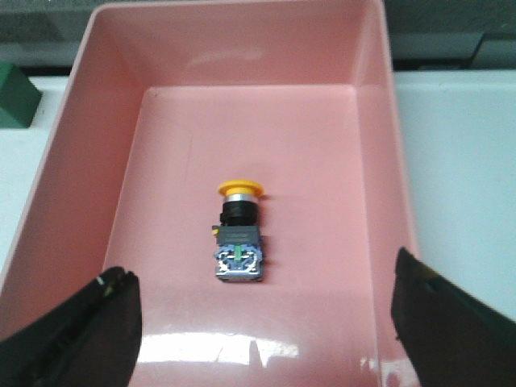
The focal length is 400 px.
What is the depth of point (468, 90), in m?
0.381
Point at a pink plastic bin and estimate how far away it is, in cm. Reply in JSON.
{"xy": [194, 96], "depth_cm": 40.4}
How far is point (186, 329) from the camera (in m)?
0.305
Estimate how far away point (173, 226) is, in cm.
34.4
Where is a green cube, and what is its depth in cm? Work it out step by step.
Position in the image: (20, 97)
Edges: (20, 72), (20, 127)
Apparent size = 127 - 72 = 55 px
True size ~ 5.5 cm
Depth = focal length * true size / apparent size = 400 * 5.5 / 55 = 40.0 cm
